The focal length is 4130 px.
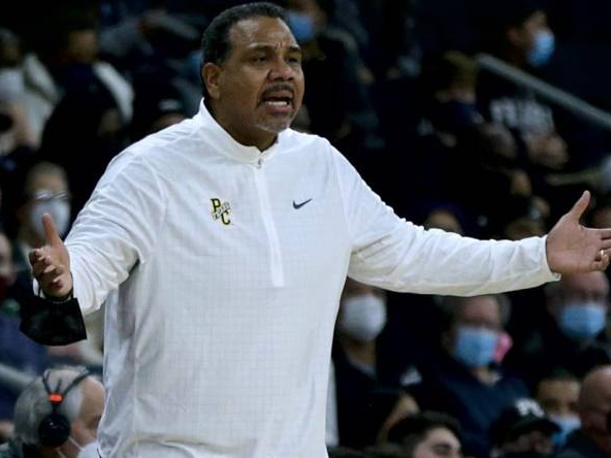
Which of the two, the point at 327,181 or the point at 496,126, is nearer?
the point at 327,181

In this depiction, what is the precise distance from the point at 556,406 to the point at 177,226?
868 cm

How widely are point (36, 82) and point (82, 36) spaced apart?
1.08 ft

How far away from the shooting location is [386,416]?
56.4 ft

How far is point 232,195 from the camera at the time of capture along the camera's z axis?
34.2 ft

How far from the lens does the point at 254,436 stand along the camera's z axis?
1016 cm

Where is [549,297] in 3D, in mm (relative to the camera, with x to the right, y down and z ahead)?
(1207, 339, 20421)

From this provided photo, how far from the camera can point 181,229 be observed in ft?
33.6

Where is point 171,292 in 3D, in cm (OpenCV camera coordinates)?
(-33, 16, 1016)

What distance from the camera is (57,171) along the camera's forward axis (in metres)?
18.7

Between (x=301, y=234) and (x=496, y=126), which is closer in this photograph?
(x=301, y=234)

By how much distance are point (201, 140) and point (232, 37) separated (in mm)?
282

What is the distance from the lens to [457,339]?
18468mm

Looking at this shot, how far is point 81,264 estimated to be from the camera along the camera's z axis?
965cm

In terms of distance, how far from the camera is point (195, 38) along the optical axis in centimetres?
2297

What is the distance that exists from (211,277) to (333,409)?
741cm

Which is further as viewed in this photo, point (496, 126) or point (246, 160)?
point (496, 126)

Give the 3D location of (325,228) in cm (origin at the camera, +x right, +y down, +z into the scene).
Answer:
(5, 0, 1066)

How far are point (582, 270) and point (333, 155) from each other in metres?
0.74

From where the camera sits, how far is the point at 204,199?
1038cm

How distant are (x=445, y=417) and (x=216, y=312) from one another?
6.06 m
